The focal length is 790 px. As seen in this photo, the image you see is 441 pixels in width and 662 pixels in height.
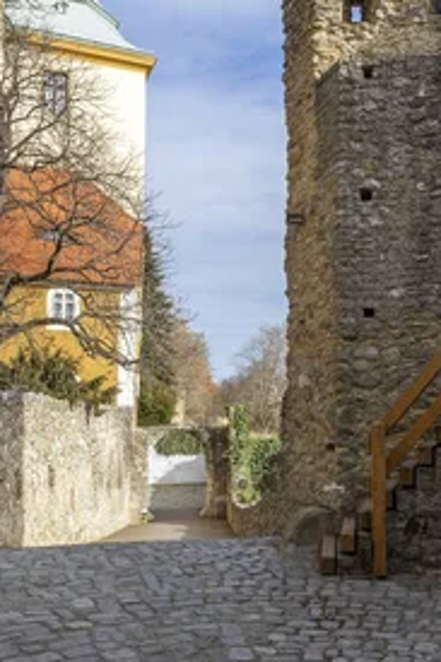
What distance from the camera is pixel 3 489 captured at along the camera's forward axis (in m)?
11.0

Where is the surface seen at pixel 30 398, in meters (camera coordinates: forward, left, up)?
(12.71, 2.96, -1.06)

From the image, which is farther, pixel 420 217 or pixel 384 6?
pixel 384 6

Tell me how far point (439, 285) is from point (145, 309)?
417 inches

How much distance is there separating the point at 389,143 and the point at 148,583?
5133 mm

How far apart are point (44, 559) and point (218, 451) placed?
16.6 m

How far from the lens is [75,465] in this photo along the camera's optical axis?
1583 cm

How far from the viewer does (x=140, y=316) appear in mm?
17879

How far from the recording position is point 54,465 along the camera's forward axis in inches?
560

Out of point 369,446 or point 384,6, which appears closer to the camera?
point 369,446

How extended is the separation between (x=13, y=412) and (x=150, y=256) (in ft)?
30.0

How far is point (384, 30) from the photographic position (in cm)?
1099

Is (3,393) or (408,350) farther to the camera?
(3,393)

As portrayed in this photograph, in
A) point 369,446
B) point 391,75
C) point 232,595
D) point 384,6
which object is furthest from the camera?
point 384,6

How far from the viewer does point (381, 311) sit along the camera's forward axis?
8154 mm

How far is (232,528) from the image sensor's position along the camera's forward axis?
20.2 metres

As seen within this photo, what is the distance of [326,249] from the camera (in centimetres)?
867

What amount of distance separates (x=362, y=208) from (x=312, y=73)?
2.95m

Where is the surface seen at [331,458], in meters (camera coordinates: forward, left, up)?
(8.24, -1.18, -1.34)

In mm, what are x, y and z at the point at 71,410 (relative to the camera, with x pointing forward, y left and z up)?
(15609, 2856, -1541)

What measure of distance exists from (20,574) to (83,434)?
376 inches

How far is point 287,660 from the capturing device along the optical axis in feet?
14.8

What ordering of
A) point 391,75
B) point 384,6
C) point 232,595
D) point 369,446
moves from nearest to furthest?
point 232,595, point 369,446, point 391,75, point 384,6
